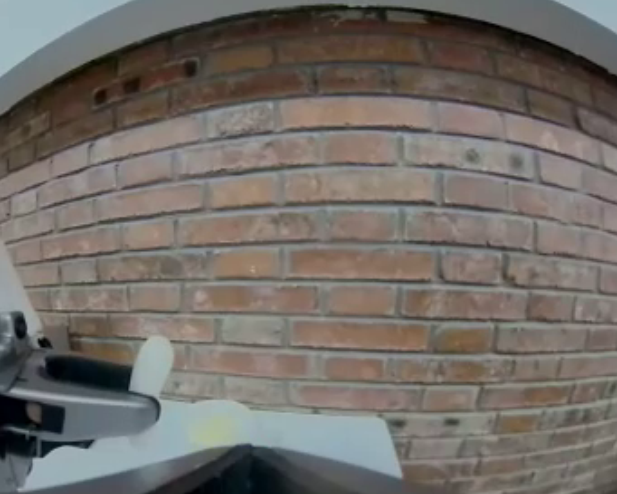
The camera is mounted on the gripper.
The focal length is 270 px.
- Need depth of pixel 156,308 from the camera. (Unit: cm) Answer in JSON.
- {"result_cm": 43.0}
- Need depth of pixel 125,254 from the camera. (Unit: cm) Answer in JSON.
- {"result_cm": 43.1}
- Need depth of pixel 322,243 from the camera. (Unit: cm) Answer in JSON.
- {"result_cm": 42.0}
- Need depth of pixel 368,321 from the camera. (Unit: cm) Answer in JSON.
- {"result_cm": 42.0}
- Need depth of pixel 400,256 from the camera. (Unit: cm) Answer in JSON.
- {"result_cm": 41.7}
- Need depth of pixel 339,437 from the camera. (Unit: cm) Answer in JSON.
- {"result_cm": 37.2}
